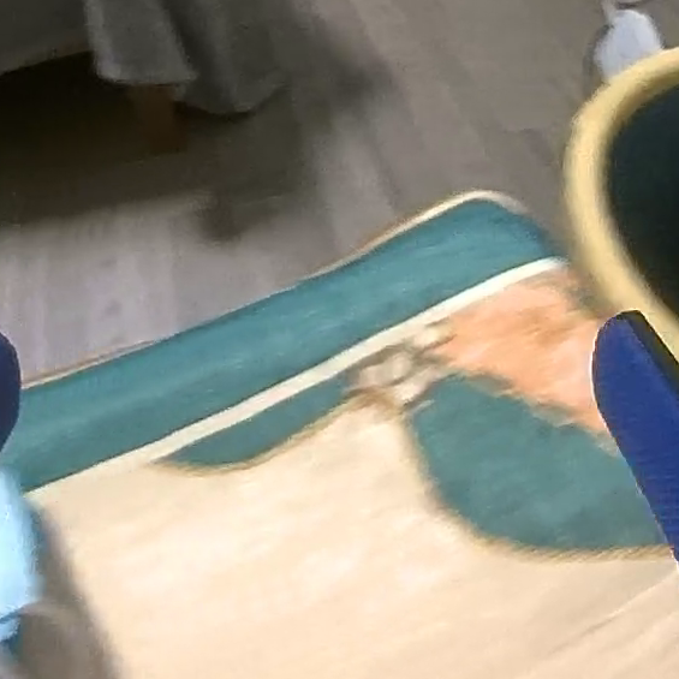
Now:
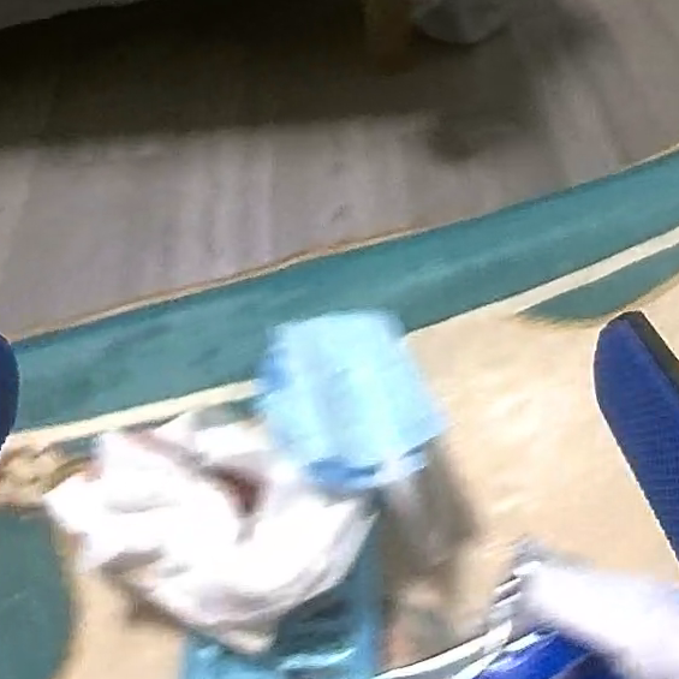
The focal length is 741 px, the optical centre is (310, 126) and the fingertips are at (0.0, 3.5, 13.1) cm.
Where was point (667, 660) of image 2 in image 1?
out of view
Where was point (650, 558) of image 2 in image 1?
out of view
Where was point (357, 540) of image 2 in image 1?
out of view
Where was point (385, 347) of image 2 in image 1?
[2, 506]
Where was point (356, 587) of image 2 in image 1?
out of view
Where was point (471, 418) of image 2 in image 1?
[107, 571]
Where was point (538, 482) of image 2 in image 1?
[171, 636]
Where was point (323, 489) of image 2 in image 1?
out of view
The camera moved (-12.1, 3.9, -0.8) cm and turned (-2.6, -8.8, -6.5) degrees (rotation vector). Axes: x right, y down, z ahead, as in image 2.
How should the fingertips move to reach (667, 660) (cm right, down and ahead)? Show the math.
Same point in image 1: out of view, so can't triangulate
Depth by eye ≈ 14.1 cm
Right of the camera ≈ 9.5 cm
Down from the camera ≈ 14.1 cm
Offset = (right, down, depth) - fingertips = (9.5, 14.1, 14.1) - (0.0, 3.5, 13.1) = (9.5, 10.6, 1.0) cm
Between the fingers? no
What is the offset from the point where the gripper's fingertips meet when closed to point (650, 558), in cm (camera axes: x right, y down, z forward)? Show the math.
Same point in image 1: out of view, so can't triangulate
Depth by eye ≈ 21.6 cm
Right of the camera ≈ 12.4 cm
Down from the camera ≈ 15.8 cm
Offset = (right, down, depth) - fingertips = (12.4, 15.8, 21.6) - (0.0, 3.5, 13.1) = (12.4, 12.3, 8.5) cm
Between the fingers? no
